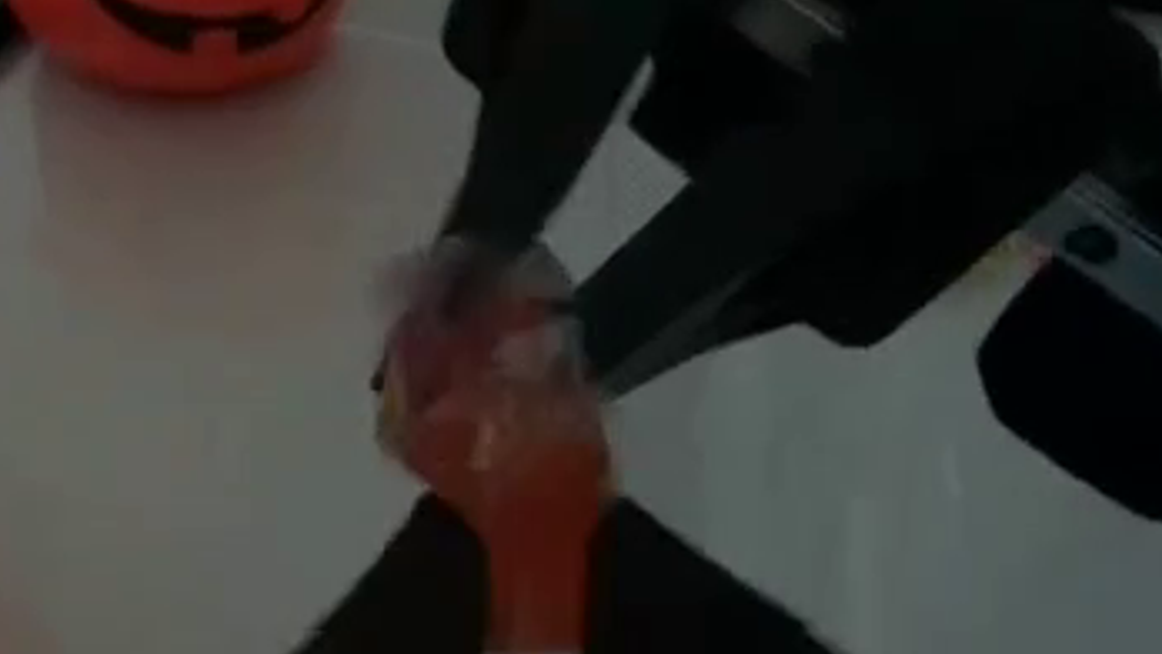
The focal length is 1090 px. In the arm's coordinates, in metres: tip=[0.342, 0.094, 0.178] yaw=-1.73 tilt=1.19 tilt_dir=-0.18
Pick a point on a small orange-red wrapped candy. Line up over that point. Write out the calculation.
Small orange-red wrapped candy: pixel (505, 458)
Where the gripper would land: (545, 549)
Gap right in the picture ~ -0.005 m
Gap up in the picture ~ -0.001 m
Picture right, in the arm's axes = (cos(yaw), sin(yaw)) = (cos(-1.73), sin(-1.73)) = (-0.159, -0.987)
Picture up, in the arm's axes = (-sin(yaw), cos(yaw)) = (0.987, -0.159)
Move = gap right * picture right + gap up * picture up = -0.005 * (-0.159, -0.987) + (-0.001) * (0.987, -0.159) = (0.000, 0.005) m
New position = tip + move = (0.342, 0.094) + (0.000, 0.005) = (0.342, 0.099) m
Length of the move = sqrt(0.000**2 + 0.005**2) = 0.005 m
Lined up before moving (within 0.02 m)? 0.005 < 0.02, so yes
